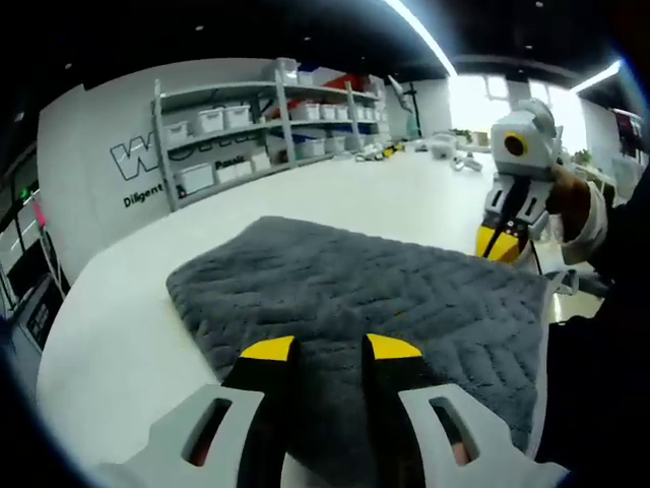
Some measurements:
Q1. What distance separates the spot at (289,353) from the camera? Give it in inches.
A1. 3.7 inches

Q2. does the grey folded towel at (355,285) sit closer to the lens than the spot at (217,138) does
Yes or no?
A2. yes

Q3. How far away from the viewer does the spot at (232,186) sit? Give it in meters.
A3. 2.304 meters

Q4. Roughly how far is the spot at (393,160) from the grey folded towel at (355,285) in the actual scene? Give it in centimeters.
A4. 106.8 centimeters

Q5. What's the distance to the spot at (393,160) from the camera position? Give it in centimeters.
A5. 105.2 centimeters

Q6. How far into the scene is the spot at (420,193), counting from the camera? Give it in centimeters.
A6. 43.2 centimeters

